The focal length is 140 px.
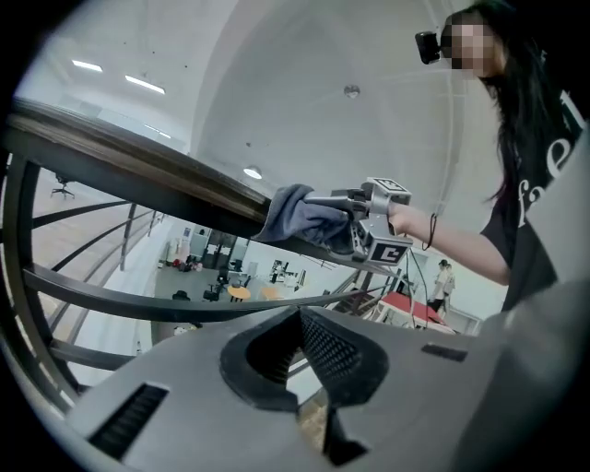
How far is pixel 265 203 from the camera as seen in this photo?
0.801 feet

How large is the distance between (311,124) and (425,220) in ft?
11.713

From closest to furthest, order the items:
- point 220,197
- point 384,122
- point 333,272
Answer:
point 220,197 < point 384,122 < point 333,272

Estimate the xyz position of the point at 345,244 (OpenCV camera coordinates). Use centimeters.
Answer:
(8.5, 1.4, 24.6)

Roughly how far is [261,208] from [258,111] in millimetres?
3707

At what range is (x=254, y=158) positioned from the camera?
14.589 ft

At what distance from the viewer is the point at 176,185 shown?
141 millimetres

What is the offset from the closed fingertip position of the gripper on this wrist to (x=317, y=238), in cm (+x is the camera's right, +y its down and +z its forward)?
(2.6, -5.1, 13.1)

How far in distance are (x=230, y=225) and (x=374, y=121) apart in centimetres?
338.5

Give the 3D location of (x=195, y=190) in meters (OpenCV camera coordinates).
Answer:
(-0.141, -0.064, 0.160)

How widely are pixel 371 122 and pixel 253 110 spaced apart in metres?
2.569

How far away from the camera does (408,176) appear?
3.140 meters

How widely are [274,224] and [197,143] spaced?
4058 mm

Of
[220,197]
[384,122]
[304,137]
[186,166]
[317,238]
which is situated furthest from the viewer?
[304,137]

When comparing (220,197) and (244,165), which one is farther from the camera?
(244,165)

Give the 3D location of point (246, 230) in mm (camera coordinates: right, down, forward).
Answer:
(-94, -13, 243)

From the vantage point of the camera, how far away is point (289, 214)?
0.246 metres

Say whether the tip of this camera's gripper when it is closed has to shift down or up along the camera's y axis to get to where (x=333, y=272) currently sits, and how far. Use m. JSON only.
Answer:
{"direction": "down", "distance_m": 1.034}

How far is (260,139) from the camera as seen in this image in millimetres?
3468

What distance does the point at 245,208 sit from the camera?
22.1cm

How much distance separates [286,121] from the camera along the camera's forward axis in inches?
106.56

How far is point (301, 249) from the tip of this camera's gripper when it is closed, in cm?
25.3

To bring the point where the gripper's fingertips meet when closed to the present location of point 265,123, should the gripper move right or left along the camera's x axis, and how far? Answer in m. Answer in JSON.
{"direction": "left", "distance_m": 0.836}

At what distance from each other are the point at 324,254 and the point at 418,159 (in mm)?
3963

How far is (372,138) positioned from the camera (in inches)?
99.48

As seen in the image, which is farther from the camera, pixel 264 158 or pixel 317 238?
pixel 264 158

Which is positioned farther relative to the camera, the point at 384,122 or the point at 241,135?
the point at 241,135
